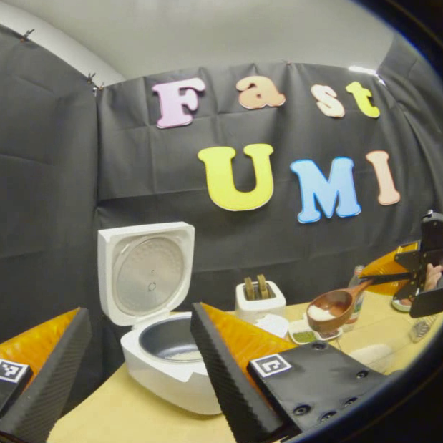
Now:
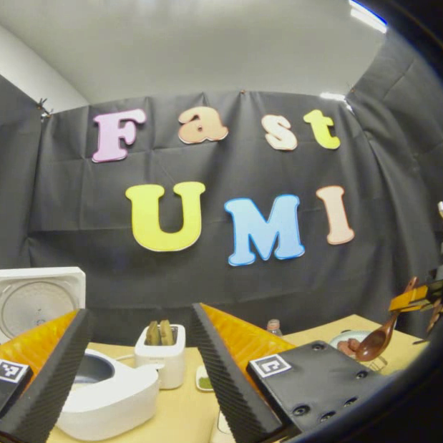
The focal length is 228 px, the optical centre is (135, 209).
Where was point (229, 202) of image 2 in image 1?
[294, 163]
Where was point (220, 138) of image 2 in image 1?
[279, 104]
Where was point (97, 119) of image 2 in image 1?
[156, 88]
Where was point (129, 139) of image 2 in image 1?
[192, 105]
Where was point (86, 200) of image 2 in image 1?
[157, 165]
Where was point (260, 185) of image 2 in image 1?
[318, 148]
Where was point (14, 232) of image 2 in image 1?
[85, 201]
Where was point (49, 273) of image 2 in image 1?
[163, 228]
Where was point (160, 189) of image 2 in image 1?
[231, 150]
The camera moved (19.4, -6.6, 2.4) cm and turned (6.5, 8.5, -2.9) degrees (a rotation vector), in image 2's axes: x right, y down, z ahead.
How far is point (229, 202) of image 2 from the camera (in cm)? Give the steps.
In image 1: (294, 163)
Lens distortion: too large to triangulate
Estimated depth ≈ 91.7 cm
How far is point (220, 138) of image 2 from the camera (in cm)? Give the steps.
In image 1: (279, 104)
Lens distortion: too large to triangulate
Estimated depth ≈ 99.1 cm
